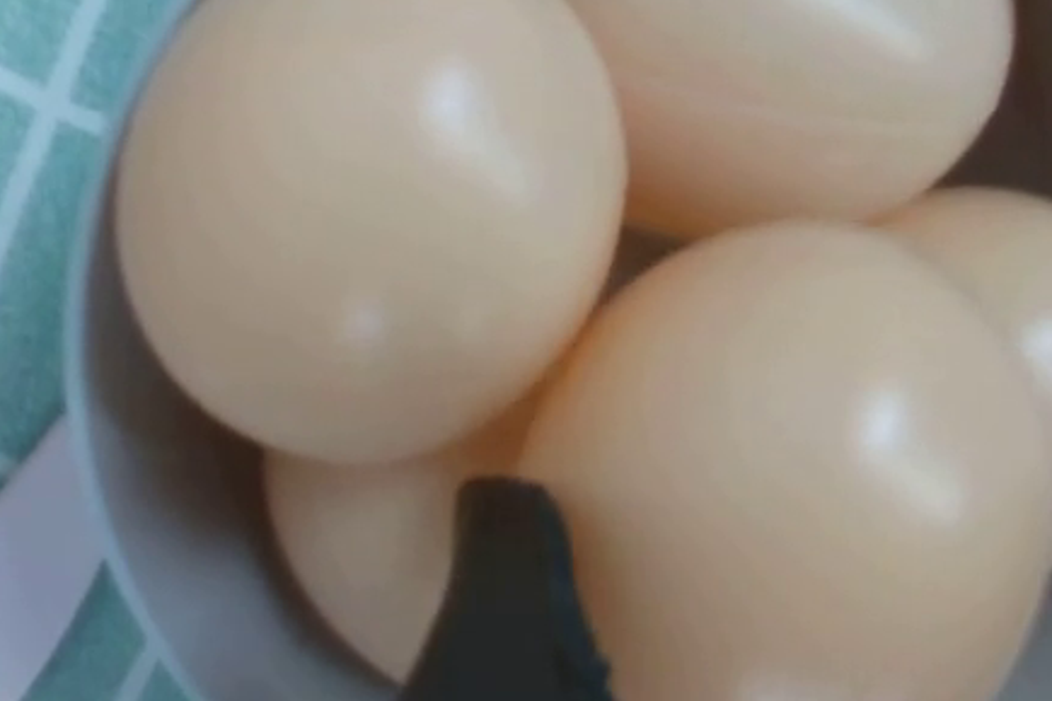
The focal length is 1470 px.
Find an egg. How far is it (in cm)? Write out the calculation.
Location: (378, 182)
Endpoints: (153, 72), (586, 308)
Size in the image = sqrt((586 - 153)^2 + (308 - 72)^2) = 493 px
Actual size: about 4.1 cm
Depth = focal length * actual size / size in the image = 1470 * 4.1 / 493 = 12.2 cm
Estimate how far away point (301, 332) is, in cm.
11.5
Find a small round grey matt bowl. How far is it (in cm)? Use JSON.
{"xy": [158, 523], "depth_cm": 15.1}
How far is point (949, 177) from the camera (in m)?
0.169
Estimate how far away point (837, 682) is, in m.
0.108
